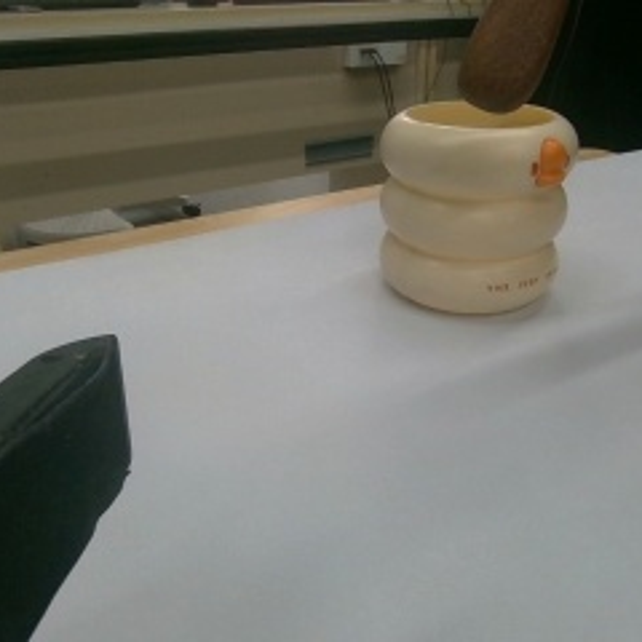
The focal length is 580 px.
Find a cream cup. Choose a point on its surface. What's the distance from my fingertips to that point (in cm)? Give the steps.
Where the fingertips would meet: pixel (391, 354), depth ≈ 11.2 cm
Cream cup: pixel (474, 207), depth ≈ 28.3 cm
Ahead = object depth - fingertip depth = 28.3 - 11.2 = 17.1 cm
Right of the fingertips ≈ 5.7 cm
Down from the fingertips ≈ -6.1 cm
Straight-line distance = sqrt(ahead^2 + right^2 + down^2) = sqrt(17.1^2 + 5.7^2 + (-6.1)^2) = 19.0 cm
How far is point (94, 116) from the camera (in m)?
1.279
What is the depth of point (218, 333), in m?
0.303
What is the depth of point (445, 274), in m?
0.301
